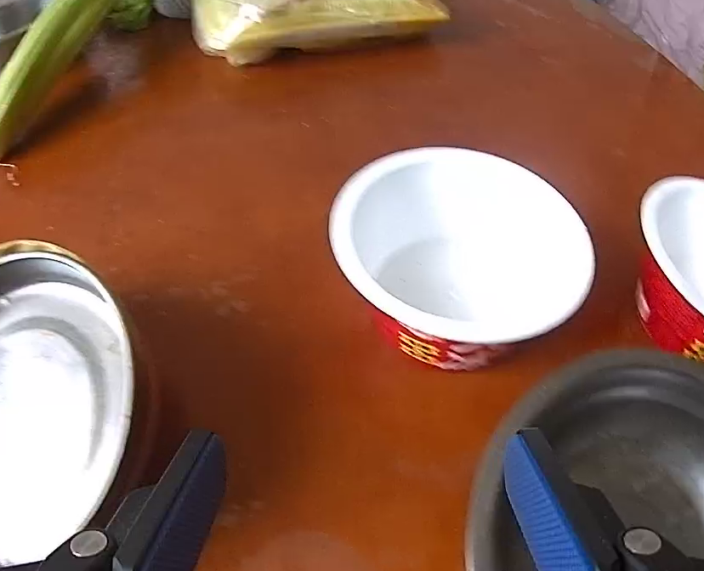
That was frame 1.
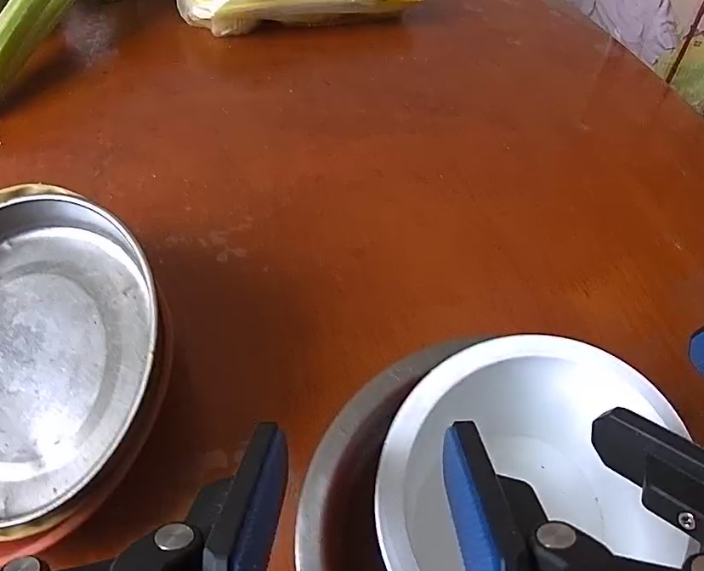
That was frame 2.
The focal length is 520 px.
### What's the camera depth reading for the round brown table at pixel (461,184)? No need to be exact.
31 cm

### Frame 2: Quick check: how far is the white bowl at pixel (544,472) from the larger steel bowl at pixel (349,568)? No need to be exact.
7 cm

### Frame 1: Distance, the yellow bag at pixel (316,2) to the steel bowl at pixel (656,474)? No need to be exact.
41 cm

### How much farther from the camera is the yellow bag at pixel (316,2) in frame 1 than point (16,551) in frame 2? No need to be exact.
25 cm

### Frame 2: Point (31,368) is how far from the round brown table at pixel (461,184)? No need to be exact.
25 cm

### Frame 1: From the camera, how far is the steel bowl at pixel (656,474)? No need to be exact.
19 cm

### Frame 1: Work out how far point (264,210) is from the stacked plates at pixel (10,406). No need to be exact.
17 cm

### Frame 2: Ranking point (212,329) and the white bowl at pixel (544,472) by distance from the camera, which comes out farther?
point (212,329)

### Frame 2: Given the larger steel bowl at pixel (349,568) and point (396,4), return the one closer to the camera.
the larger steel bowl at pixel (349,568)

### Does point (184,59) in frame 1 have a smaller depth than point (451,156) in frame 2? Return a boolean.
false

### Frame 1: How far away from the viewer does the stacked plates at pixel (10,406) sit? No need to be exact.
18 cm

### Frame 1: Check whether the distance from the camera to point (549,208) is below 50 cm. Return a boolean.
true

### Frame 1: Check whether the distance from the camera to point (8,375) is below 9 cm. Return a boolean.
false

